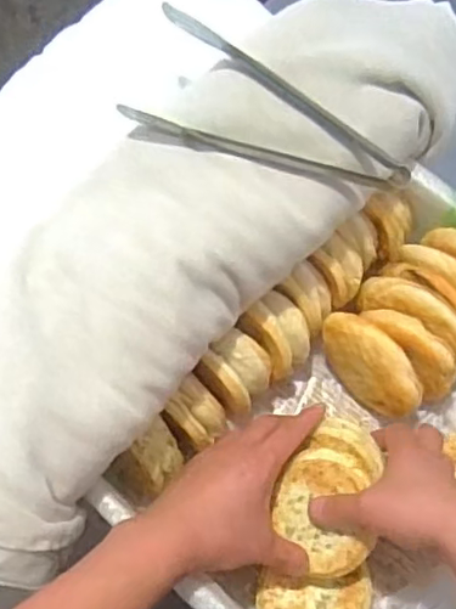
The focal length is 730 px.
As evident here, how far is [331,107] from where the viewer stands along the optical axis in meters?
0.59

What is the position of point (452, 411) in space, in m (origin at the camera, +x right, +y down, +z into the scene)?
(0.220, 0.105, 0.704)

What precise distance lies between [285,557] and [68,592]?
0.19m

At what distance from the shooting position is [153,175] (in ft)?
1.89

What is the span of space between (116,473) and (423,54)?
1.548 feet

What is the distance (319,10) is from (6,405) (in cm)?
39.6

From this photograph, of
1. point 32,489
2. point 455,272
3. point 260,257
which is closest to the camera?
point 32,489

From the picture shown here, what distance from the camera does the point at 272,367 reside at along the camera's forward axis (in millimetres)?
668

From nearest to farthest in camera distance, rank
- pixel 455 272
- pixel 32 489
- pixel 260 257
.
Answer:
pixel 32 489 → pixel 260 257 → pixel 455 272

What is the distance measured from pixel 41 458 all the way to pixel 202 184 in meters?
0.24

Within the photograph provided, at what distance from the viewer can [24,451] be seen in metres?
0.51

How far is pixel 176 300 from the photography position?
0.55 metres

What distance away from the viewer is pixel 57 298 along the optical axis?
545mm

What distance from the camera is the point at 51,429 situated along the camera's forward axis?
521mm

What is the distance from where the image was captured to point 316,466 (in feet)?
1.95

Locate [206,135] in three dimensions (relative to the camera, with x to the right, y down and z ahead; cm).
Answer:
(-1.7, -13.4, 58.1)

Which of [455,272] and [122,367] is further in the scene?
[455,272]

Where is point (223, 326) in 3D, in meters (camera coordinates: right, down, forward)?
(-0.004, 0.018, 0.604)

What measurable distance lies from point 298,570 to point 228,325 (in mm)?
207

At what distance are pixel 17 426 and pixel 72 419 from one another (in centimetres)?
3.8

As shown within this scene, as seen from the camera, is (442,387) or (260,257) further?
(442,387)

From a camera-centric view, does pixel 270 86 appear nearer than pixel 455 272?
Yes

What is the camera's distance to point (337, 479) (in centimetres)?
58.6
